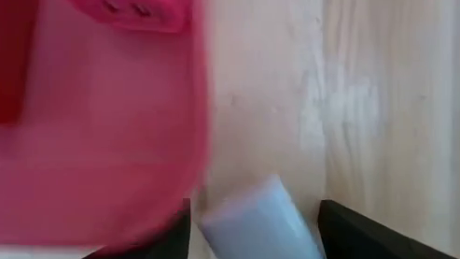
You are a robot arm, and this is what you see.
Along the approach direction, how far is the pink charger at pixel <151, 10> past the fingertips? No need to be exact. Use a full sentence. The pink charger at pixel <151, 10> lies ahead of the gripper tips, along the gripper axis, by 0.01m.
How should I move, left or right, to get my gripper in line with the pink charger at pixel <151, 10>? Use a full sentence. To reach the pink charger at pixel <151, 10>, the hand has to go left.
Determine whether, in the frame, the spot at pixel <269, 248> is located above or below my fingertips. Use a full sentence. The spot at pixel <269, 248> appears below the fingertips in the frame.
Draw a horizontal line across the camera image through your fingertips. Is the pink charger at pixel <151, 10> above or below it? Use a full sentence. The pink charger at pixel <151, 10> appears above the fingertips in the camera image.
